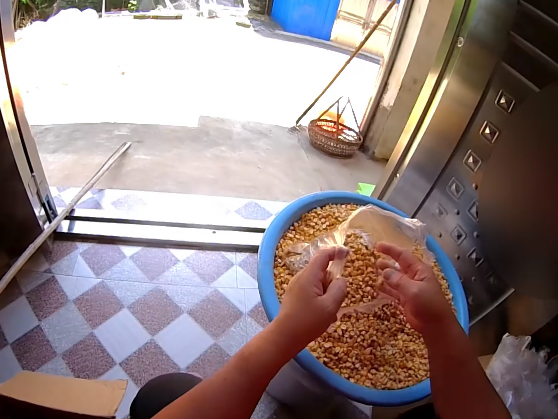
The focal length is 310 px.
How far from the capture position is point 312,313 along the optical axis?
315 mm

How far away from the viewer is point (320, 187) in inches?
72.95

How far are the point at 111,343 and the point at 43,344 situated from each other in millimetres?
229

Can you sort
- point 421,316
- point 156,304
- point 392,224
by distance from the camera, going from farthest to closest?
point 156,304 > point 392,224 > point 421,316

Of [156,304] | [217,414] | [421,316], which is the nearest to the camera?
[217,414]

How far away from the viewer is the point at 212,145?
1999 millimetres

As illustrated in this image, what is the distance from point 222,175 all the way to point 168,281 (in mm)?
868

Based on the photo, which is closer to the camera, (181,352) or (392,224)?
(392,224)

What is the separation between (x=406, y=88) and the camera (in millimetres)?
1921

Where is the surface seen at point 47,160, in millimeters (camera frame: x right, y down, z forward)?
(-1469, -350, 1555)

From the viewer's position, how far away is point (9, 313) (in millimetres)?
673

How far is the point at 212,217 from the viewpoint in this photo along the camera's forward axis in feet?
4.24

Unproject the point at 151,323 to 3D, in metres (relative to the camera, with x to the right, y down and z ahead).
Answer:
(-0.382, 0.348, 0.836)

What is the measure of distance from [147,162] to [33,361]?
4.313 ft

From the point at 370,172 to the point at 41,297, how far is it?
2.12 meters

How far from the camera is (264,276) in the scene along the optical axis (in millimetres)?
475

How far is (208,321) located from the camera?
896 millimetres

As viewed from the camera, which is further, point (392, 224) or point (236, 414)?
point (392, 224)

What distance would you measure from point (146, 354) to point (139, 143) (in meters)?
1.55

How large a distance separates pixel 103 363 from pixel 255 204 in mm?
1016

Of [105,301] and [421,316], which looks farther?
[105,301]

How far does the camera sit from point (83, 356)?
68.5 cm

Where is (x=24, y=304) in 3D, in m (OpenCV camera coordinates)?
(-0.824, 0.308, 0.717)
